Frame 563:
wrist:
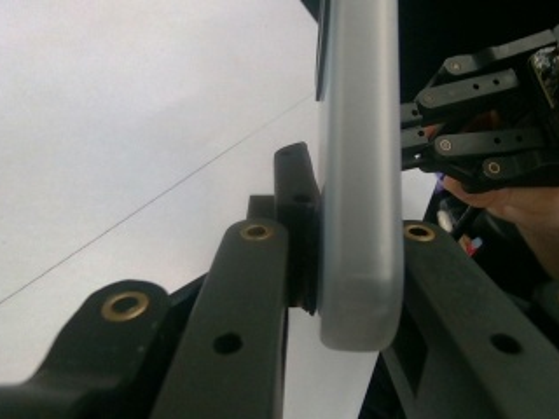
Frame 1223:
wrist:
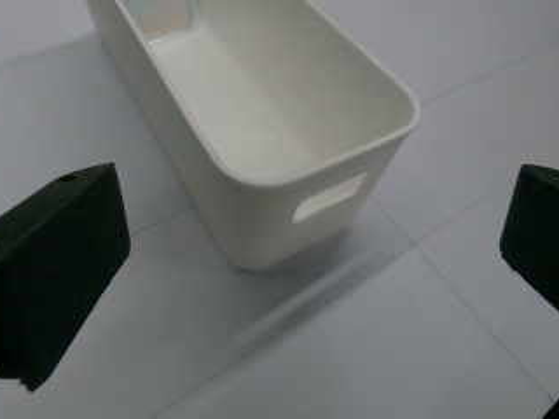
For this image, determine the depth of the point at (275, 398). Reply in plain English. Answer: Around 183 millimeters.
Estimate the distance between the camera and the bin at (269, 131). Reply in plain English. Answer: 276 millimeters from the camera.
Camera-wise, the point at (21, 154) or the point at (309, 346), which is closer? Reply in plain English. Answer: The point at (309, 346), it seems.
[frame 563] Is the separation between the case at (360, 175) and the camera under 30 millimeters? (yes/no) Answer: no
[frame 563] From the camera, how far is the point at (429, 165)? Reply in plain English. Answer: 166 millimeters.
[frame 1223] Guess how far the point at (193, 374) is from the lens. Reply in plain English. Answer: Its depth is about 186 millimeters.
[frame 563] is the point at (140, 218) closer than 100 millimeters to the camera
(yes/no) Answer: no
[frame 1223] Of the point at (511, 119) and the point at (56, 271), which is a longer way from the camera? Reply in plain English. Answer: It would be the point at (511, 119).
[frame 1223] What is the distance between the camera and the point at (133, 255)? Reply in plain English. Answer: 217 millimeters, roughly.
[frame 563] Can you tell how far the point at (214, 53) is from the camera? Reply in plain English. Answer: It's roughly 330 millimeters from the lens.
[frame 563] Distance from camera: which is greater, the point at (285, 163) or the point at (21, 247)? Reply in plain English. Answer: The more distant is the point at (21, 247).
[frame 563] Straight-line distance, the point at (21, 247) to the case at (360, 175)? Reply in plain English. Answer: Roughly 171 millimeters.
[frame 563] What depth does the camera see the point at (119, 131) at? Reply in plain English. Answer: Depth: 236 millimeters.
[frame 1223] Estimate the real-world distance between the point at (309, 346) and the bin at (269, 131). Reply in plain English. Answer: I'd say 152 millimeters.
